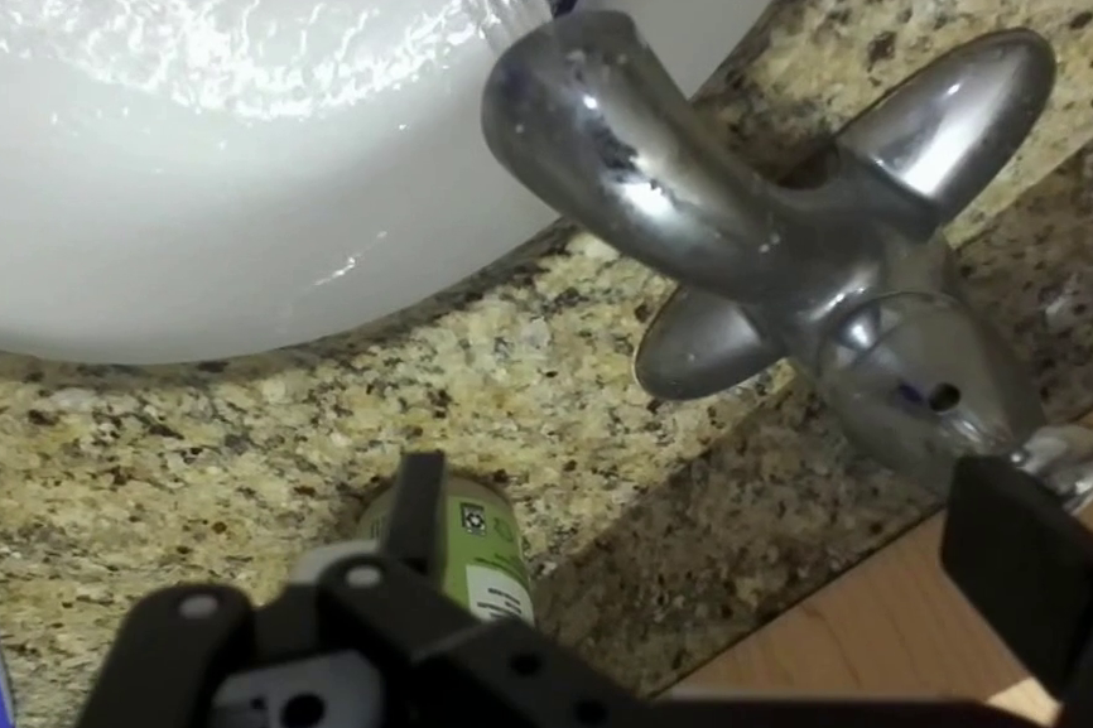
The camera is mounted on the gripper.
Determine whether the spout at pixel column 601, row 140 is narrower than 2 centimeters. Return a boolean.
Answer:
False
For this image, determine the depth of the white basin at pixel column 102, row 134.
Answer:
Around 35.9 centimeters
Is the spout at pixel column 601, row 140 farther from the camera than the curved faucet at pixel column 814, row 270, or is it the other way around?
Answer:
The curved faucet
